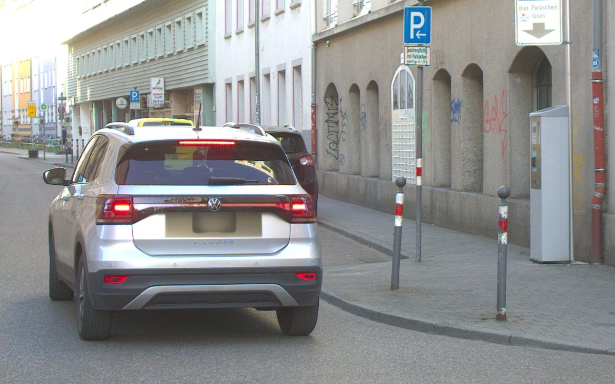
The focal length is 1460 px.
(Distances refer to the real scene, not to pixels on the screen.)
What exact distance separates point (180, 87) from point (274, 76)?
1618cm

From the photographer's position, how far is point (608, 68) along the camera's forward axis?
15.4 metres

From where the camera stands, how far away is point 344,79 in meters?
31.4

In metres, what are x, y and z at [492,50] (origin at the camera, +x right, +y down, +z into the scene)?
(2.54, -1.93, 20.03)

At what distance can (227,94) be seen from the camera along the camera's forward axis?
49890mm

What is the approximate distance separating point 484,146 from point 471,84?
901 mm

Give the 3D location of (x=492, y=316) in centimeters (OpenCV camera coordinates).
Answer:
(149, 99, 1176)

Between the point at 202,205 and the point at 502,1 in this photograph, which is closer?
the point at 202,205

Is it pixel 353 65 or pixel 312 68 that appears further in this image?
pixel 312 68

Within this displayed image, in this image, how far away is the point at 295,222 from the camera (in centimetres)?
1020

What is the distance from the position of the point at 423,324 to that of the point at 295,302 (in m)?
1.75

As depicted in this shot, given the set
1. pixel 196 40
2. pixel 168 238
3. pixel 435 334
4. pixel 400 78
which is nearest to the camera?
pixel 168 238

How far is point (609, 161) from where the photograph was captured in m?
15.4

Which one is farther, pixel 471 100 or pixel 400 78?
pixel 400 78

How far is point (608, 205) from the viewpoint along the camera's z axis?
604 inches

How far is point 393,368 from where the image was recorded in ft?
30.3

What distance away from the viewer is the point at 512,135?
19.2 m

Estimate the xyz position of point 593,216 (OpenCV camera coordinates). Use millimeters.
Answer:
(3135, 270, 16004)

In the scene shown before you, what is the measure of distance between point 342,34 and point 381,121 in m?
4.27

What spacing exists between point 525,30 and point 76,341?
23.1 feet

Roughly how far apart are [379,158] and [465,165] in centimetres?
650

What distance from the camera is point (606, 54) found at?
1552 cm

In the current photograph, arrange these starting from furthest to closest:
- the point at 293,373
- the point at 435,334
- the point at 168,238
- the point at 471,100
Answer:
the point at 471,100 > the point at 435,334 > the point at 168,238 > the point at 293,373
